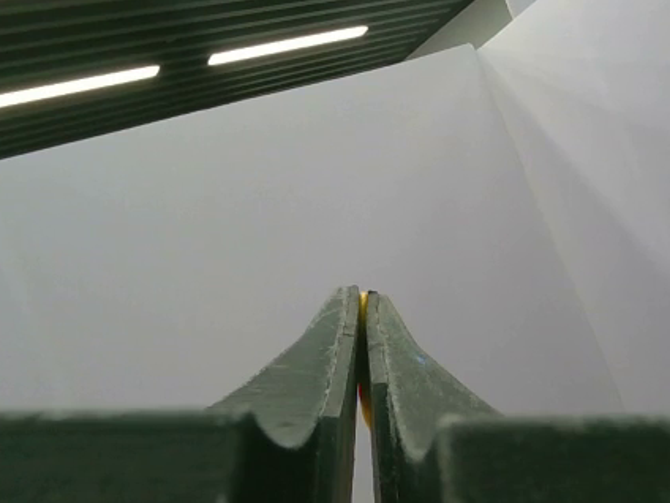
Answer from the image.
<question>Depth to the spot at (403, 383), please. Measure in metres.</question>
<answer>0.09 metres</answer>
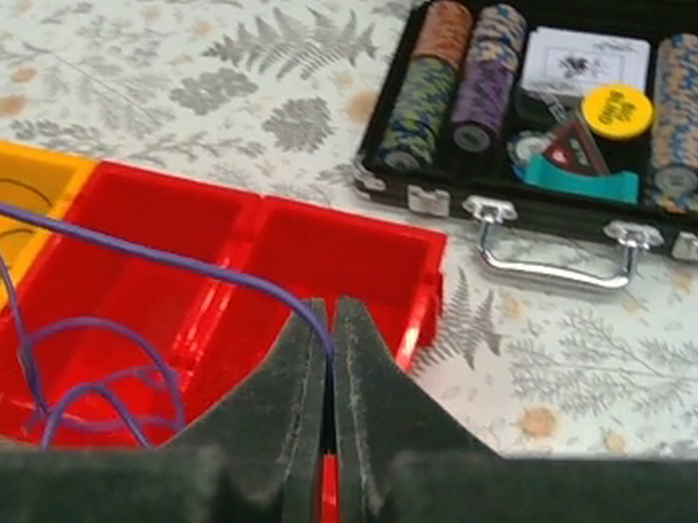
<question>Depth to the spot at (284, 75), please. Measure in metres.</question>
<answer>0.68 metres</answer>
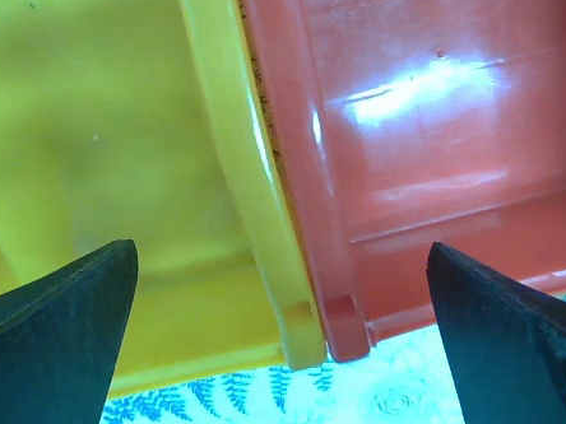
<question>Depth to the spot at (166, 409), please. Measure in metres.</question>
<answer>0.23 metres</answer>
